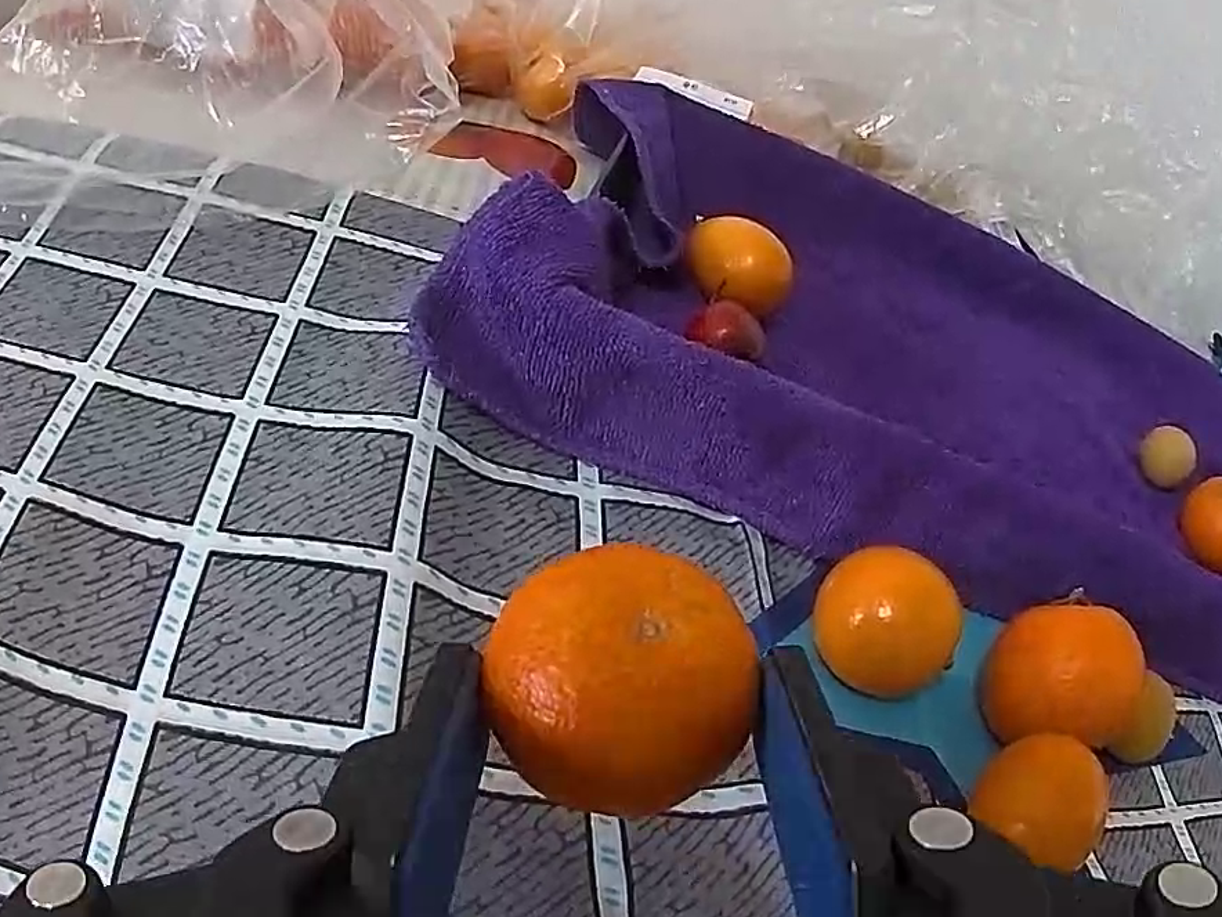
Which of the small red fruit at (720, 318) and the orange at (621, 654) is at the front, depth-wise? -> The orange is closer.
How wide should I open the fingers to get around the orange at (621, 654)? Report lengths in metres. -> Just about 0.04 metres.
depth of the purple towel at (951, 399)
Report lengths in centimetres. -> Around 30 centimetres.
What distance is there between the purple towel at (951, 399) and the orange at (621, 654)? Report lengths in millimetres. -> Looks like 229 millimetres.
